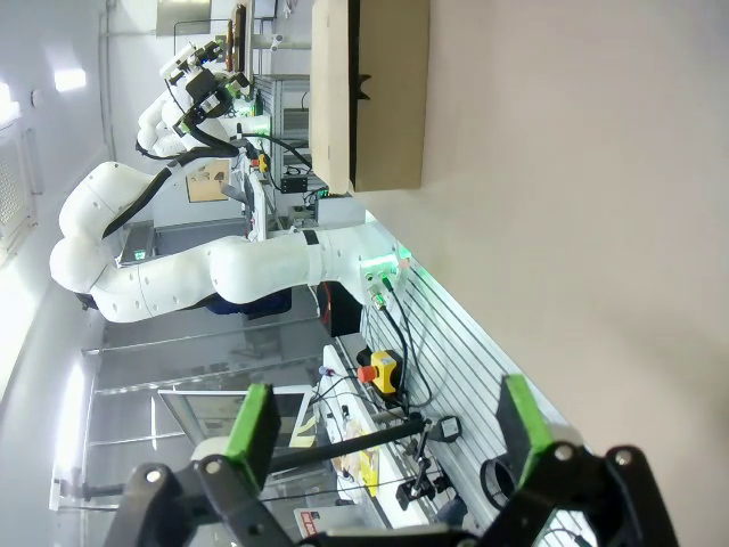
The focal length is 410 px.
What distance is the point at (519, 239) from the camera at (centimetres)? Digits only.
34.7

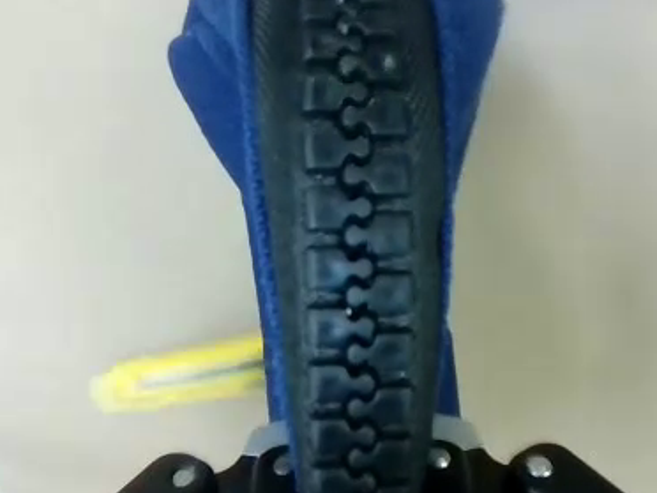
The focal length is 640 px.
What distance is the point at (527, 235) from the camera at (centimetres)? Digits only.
26.2

